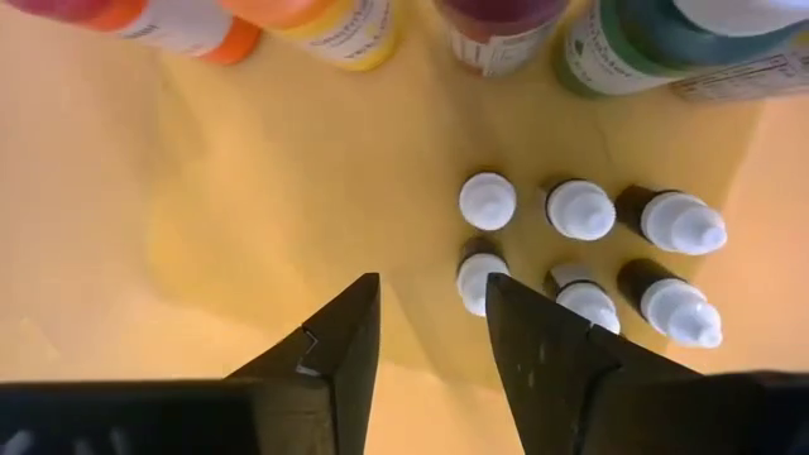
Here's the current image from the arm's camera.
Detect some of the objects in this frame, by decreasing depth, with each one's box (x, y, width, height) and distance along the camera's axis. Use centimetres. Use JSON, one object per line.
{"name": "small white-capped bottle", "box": [456, 238, 55, 79], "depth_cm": 13.7}
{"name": "small white-capped bottle", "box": [545, 263, 76, 71], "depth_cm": 13.6}
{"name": "orange paint bottle", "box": [6, 0, 254, 64], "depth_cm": 12.9}
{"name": "small white-capped bottle", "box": [618, 259, 105, 90], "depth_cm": 12.3}
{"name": "small white-capped bottle", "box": [459, 172, 58, 59], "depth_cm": 12.1}
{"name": "small white-capped bottle", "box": [541, 178, 75, 63], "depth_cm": 11.7}
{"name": "small white-capped bottle", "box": [616, 186, 111, 69], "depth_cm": 11.5}
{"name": "green paint bottle", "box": [554, 0, 255, 97], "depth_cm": 9.0}

